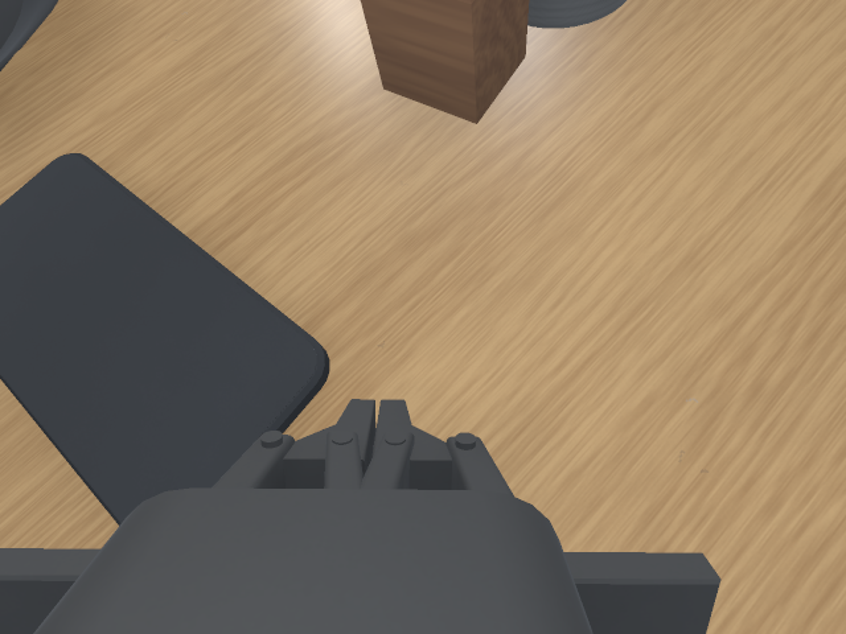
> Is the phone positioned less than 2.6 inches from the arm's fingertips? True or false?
false
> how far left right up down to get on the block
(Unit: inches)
1 inch to the right; 4 inches up
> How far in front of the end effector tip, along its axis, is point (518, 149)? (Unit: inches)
3 inches
